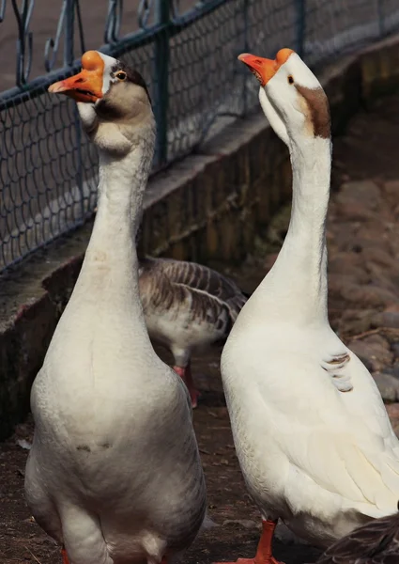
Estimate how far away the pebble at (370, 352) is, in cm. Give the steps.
Endpoints: (354, 338), (382, 370)
Real size: about 25.0 cm
Apparent size = sqrt((382 - 354)^2 + (370 - 338)^2) = 43 px
Focal length: about 1870 px
Depth = focal length * real size / apparent size = 1870 * 25.0 / 43 = 1087.2 cm
